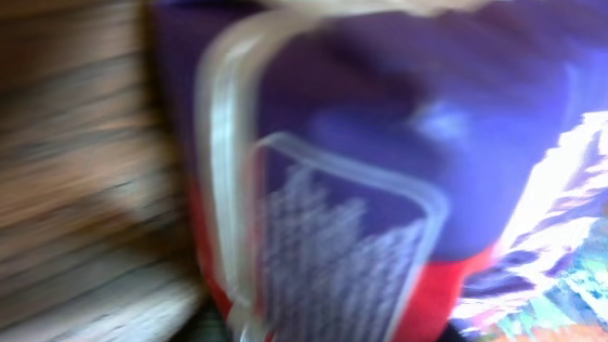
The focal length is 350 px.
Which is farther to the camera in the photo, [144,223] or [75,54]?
[144,223]

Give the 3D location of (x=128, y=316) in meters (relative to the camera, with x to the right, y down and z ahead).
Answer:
(-0.044, 0.036, 0.087)

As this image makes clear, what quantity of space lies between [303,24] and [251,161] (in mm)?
31

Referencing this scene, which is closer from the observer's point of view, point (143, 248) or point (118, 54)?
point (118, 54)

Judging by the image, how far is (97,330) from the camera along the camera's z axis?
83 millimetres

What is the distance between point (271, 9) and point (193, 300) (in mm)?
78

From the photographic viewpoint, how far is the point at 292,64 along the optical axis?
0.236 ft

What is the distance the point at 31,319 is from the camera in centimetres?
7.0

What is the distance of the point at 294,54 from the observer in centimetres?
7.3

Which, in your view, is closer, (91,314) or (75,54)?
(75,54)

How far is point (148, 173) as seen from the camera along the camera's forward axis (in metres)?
0.071

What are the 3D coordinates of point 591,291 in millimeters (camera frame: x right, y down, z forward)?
(641, 269, 759)

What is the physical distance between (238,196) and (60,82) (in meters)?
0.036

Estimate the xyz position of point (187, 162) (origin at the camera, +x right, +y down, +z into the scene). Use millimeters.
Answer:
(-25, -2, 75)

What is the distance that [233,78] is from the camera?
67mm

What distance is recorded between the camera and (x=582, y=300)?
777mm

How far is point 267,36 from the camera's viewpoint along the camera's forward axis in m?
0.071

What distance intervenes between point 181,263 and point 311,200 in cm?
4.1

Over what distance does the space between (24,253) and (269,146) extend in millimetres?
49

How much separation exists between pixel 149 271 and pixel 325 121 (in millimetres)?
55

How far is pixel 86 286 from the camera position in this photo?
0.245 ft
